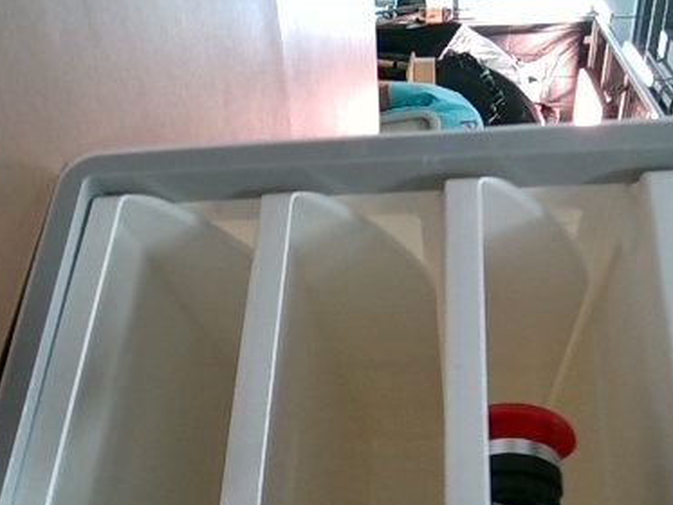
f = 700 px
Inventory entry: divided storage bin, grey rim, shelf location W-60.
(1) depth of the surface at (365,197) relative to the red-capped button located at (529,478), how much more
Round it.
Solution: 0.06 m farther.
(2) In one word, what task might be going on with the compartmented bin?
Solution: Sorting
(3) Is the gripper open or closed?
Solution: Can't tell, no gripper visible
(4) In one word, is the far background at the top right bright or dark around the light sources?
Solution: Bright
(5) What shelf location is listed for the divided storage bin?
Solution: W-60
